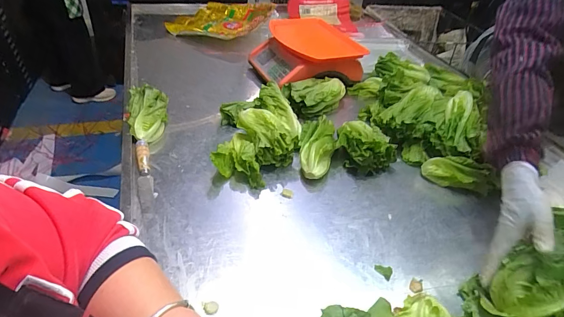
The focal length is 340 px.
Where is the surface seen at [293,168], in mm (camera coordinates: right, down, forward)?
(27, 22, 766)

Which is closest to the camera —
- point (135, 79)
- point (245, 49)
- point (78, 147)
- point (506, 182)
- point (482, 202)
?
point (506, 182)

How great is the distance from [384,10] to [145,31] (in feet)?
5.514

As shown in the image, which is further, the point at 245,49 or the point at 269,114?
the point at 245,49

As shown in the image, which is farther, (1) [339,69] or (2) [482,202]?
(1) [339,69]

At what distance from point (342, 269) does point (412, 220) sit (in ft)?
0.651

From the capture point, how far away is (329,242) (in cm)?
60.7

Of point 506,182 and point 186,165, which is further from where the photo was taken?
point 186,165

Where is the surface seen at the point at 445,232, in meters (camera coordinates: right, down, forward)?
(0.312, 0.142, 0.652)

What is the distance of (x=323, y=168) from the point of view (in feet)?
2.347

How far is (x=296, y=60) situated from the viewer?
1.020 metres

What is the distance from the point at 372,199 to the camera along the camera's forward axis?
0.699 metres

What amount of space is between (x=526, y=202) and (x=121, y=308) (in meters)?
0.540

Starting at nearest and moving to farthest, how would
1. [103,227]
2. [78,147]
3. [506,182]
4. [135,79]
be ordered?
[103,227] → [506,182] → [135,79] → [78,147]

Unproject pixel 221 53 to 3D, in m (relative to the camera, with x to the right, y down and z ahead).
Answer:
(-0.209, -0.363, 1.194)

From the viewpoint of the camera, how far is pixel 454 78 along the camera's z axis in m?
1.107

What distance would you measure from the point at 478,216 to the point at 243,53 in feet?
2.849

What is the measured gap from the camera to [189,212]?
62.3cm

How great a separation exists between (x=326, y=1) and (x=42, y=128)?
6.057ft

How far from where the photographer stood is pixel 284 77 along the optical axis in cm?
99.0

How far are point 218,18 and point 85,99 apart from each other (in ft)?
4.671

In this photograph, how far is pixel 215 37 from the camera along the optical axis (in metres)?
1.233

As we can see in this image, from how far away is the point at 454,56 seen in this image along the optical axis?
202.7 cm
